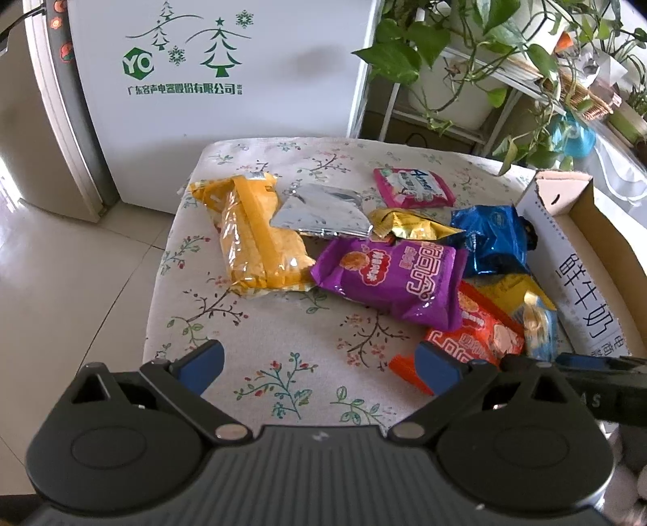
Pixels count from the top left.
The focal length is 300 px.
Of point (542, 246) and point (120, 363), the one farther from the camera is point (120, 363).
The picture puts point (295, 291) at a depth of 23 cm.
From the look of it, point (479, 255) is 25 cm from the camera.
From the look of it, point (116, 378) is 8 cm from the camera.
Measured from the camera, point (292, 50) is 29 cm away.
